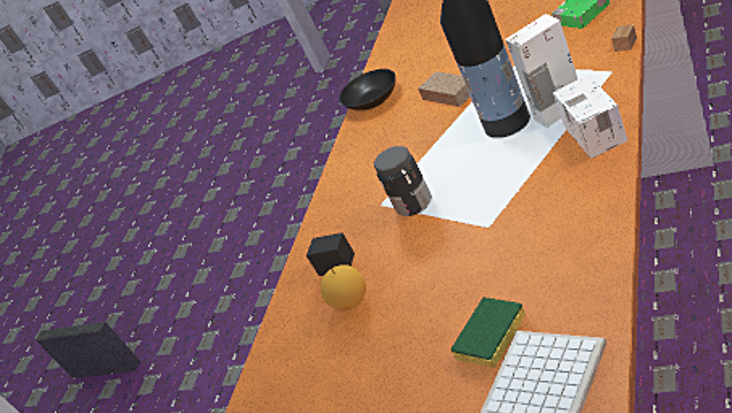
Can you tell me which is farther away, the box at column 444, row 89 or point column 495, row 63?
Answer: the box at column 444, row 89
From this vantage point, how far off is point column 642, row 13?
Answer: about 1.75 m
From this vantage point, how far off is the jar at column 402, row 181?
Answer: about 1.51 m
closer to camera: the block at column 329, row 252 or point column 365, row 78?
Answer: the block at column 329, row 252
